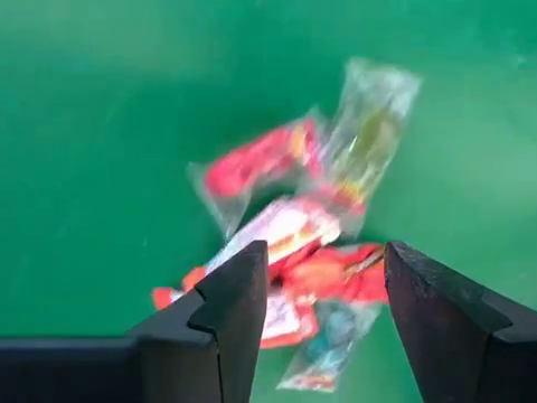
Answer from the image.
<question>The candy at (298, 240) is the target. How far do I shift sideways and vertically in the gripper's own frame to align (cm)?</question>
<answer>1.2 centimetres to the left; 2.3 centimetres down</answer>
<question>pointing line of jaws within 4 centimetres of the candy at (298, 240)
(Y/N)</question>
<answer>Y</answer>
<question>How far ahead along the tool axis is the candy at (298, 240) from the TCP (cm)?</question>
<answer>5.9 centimetres</answer>
